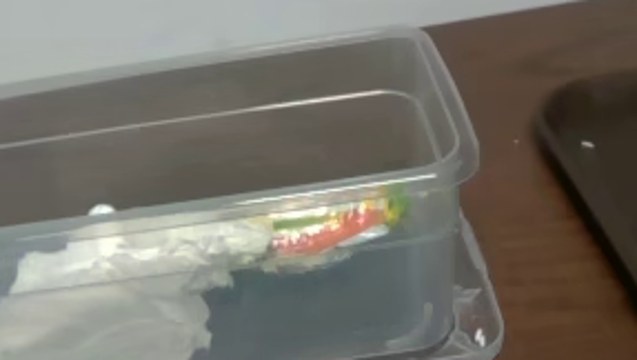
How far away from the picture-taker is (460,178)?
25.8cm

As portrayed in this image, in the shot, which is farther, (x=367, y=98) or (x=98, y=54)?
(x=98, y=54)

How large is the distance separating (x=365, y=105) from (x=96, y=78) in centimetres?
14.2

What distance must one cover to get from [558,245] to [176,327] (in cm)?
19.1

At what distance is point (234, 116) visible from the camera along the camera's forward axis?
1.260 feet

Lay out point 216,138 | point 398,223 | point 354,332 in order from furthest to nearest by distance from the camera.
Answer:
point 216,138 → point 354,332 → point 398,223

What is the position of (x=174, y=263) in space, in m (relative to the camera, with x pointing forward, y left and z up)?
(0.274, 0.055, -0.032)

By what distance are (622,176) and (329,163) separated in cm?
15.9

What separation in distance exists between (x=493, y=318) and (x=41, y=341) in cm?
19.7

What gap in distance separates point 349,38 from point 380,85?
0.029 metres

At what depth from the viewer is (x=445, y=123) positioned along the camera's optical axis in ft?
0.935

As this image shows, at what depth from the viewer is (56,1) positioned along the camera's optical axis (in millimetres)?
583

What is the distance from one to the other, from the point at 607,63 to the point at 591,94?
70 mm

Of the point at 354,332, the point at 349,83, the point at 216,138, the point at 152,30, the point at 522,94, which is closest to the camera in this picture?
the point at 354,332

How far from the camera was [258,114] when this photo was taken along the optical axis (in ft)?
1.254

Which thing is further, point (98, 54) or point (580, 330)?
point (98, 54)

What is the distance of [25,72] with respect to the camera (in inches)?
24.14

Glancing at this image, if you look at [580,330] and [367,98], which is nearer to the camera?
[580,330]

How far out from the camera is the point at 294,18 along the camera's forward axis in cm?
60.9

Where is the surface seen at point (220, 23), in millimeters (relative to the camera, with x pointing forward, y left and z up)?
(606, 84, 133)

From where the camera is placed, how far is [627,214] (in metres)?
0.373

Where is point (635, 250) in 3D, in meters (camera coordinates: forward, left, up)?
(0.346, -0.149, -0.033)

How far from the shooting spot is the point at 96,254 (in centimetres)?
26.7
